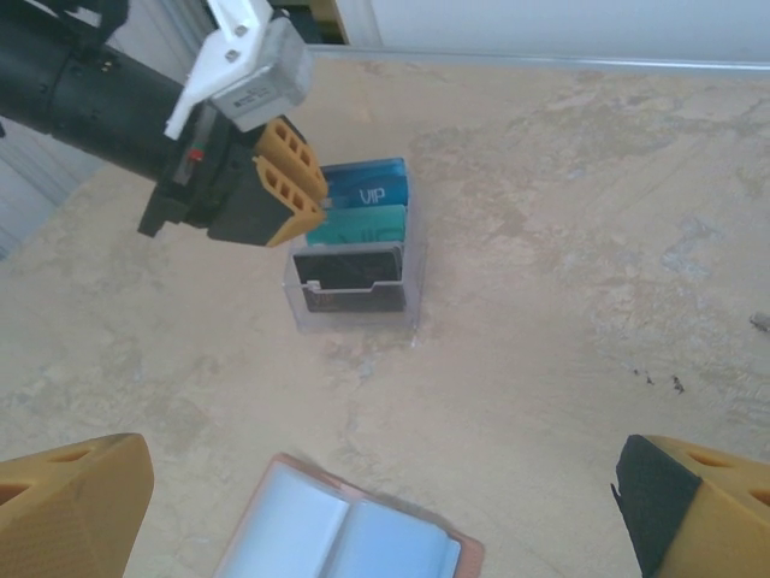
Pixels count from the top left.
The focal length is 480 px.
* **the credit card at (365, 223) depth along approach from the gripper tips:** 30.2 cm
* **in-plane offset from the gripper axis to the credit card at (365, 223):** left by 1.8 cm; down by 5.7 cm
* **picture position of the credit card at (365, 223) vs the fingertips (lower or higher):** higher
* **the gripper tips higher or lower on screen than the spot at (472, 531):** higher
